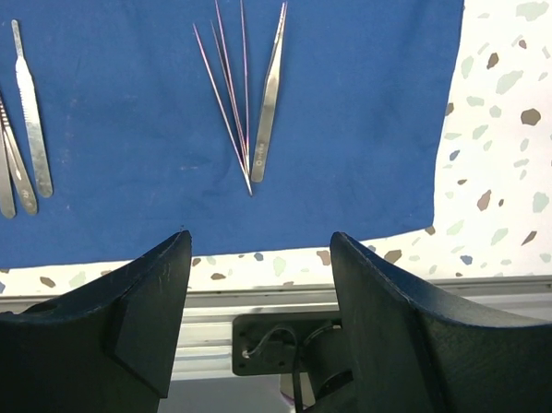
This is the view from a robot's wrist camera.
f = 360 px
Along the line the hand is pointing, how far ahead of the fingertips does the tweezers at pixel (271,80) lie (millimeters)? Leave out the unit.
Answer: 155
Along the line the hand is pointing, how far ahead of the fingertips does the royal-blue cloth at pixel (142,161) lie (millimeters)? Leave out the unit.
Answer: 118
Side of the royal-blue cloth with respect to the end effector: left or right?
Answer: left
L/R offset to the tweezers at pixel (271,80) from the tips (millimeters)? Leave out the unit. Positive means right.
Answer: +7
